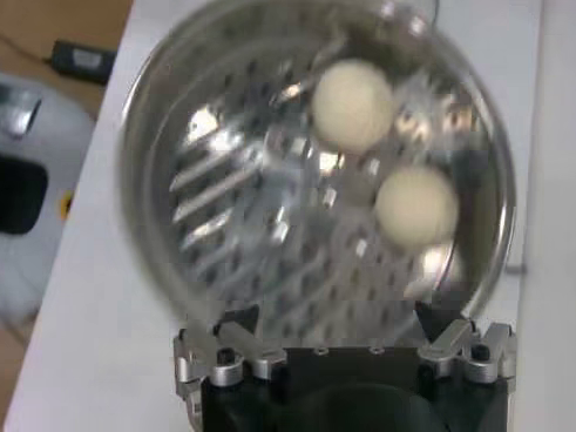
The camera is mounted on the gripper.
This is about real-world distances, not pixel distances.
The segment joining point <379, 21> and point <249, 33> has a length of 4.4 inches.
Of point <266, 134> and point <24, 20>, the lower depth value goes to point <266, 134>.
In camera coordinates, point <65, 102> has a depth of 38.3 inches.
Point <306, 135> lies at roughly 13.9 inches from the camera.
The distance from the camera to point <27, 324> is 41.3 inches.
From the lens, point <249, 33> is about 13.3 inches away.
